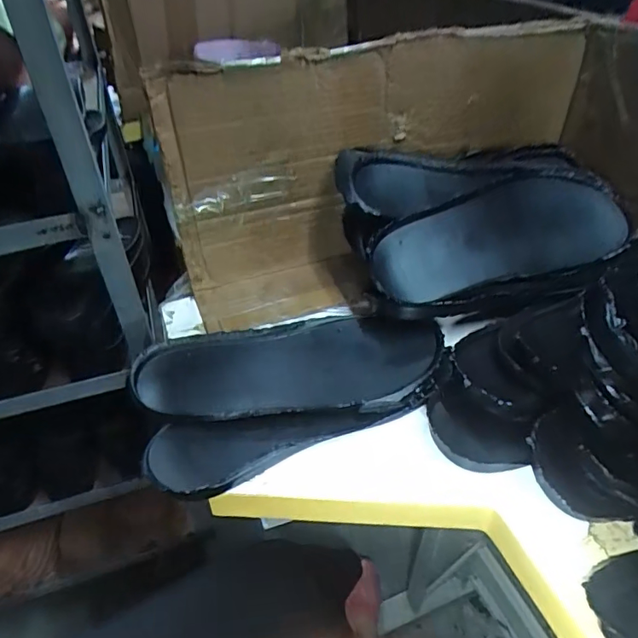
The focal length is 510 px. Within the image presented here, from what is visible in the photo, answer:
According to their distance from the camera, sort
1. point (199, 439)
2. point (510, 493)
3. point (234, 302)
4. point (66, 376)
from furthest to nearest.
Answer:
point (66, 376) > point (234, 302) > point (510, 493) > point (199, 439)

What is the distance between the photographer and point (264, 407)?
16.84 inches

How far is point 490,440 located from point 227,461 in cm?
21.3

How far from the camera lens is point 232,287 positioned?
606 mm

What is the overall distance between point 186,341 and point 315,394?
0.142m

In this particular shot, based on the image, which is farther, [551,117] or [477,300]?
[551,117]

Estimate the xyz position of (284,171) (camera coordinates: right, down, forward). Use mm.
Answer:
(-40, -172, 590)

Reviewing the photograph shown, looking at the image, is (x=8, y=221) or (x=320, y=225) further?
(x=320, y=225)

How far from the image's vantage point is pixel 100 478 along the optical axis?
81.2 cm

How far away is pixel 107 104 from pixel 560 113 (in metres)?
1.092

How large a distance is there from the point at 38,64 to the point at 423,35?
0.383 metres

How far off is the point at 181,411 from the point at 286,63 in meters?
0.373

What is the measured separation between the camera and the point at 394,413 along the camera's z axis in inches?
17.35

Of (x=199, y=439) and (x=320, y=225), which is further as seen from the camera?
(x=320, y=225)

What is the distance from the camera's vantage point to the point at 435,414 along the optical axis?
43.7 centimetres

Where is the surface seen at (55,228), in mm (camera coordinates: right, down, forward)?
(-283, -98, 544)

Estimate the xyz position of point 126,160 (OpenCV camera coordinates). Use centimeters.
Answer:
(-51.0, -42.0, 134.1)

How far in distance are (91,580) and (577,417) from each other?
0.989 m

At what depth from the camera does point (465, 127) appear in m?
0.633

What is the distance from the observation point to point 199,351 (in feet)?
1.584

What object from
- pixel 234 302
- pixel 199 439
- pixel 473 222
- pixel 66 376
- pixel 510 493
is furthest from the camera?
pixel 66 376

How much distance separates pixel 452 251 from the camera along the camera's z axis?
1.720ft

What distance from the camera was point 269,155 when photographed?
57.0 cm
